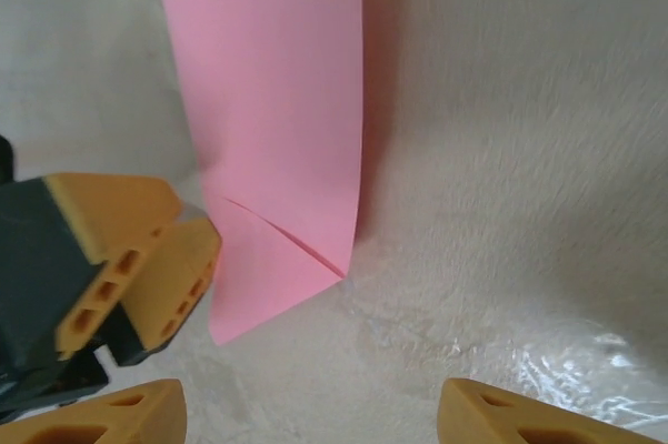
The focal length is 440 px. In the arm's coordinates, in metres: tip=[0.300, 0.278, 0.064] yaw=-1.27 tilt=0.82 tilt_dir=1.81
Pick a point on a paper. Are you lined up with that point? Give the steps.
Paper: at (269, 47)
Where the gripper would land if lowered straight down: (443, 309)
Gap right in the image ≈ -0.069 m
Gap up in the image ≈ 0.069 m
Image right, in the arm's axes = (cos(yaw), sin(yaw)) = (cos(-1.27), sin(-1.27)) = (0.296, -0.955)
Image up, in the arm's axes = (-sin(yaw), cos(yaw)) = (0.955, 0.296)
Move = gap right · image right + gap up · image up = -0.069 · (0.296, -0.955) + 0.069 · (0.955, 0.296) = (0.045, 0.086) m
Target = tip + move = (0.300, 0.278) + (0.045, 0.086) = (0.345, 0.364) m
Length of the move = √(0.045² + 0.086²) = 0.097 m
Lined up (within 0.02 m)? 0.097 ≥ 0.02, so no
